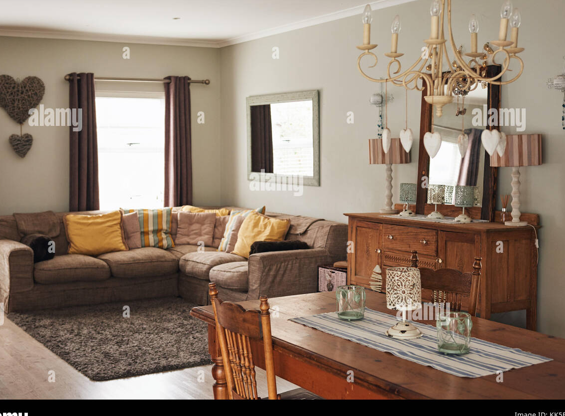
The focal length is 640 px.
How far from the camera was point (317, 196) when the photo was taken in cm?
625

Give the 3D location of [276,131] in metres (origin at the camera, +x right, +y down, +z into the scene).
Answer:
(-0.06, -0.81, 6.78)

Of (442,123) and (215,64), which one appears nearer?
(442,123)

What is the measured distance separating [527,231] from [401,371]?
252 cm

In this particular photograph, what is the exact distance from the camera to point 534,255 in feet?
13.7

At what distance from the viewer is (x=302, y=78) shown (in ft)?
20.9

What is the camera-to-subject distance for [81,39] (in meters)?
6.94

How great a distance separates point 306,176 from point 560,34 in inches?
113

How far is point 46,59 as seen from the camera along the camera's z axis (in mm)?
6799

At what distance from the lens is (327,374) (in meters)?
2.10

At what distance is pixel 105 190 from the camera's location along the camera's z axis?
23.9 ft

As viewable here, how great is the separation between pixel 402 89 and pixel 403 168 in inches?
25.0

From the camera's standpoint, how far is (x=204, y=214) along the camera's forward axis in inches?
277

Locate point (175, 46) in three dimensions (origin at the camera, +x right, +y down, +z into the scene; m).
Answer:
(-1.25, -1.90, 7.51)

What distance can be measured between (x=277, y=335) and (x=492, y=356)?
2.46ft

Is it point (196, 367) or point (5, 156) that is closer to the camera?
point (196, 367)

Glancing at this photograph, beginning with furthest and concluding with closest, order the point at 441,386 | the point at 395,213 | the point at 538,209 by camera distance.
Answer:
the point at 395,213, the point at 538,209, the point at 441,386

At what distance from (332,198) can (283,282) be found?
106cm

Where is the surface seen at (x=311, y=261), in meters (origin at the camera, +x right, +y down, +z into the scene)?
(0.25, 0.46, 5.53)

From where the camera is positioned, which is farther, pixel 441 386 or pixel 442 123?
pixel 442 123

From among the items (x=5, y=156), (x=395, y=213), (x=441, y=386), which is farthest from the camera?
(x=5, y=156)

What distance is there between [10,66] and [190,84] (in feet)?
6.51

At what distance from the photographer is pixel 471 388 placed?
183cm
